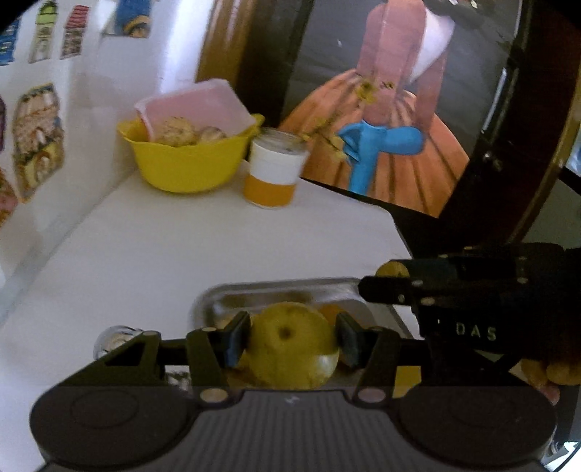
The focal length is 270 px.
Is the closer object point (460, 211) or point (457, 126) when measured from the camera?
point (457, 126)

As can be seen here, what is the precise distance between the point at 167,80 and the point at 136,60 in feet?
0.39

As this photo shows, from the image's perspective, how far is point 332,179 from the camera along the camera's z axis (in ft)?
2.47

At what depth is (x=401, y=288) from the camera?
0.477 ft

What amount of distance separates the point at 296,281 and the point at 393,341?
0.617ft

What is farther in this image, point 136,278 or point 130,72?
point 130,72

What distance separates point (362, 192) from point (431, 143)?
0.27 metres

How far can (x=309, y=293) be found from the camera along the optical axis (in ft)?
0.90

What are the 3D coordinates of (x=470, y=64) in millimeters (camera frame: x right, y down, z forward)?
(511, -539, 499)

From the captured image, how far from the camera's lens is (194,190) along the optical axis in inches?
13.99

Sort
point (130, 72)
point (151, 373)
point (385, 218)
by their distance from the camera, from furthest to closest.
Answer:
1. point (385, 218)
2. point (130, 72)
3. point (151, 373)

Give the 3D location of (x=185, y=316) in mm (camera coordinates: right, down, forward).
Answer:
(-95, 57, 223)

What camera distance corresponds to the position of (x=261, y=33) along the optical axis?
0.50 m

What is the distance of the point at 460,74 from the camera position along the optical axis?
526 millimetres

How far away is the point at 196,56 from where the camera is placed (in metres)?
0.37

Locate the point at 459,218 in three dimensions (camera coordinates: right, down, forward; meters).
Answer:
(0.598, -0.119, 0.823)

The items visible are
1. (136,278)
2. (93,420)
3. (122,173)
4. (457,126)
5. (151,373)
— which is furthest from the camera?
(457,126)

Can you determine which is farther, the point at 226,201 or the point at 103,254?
the point at 226,201

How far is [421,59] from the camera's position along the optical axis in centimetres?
51.8

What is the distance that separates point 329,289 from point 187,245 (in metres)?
0.17

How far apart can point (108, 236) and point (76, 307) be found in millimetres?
108

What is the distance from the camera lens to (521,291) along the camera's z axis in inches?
3.42

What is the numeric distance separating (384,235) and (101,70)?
19.34 inches
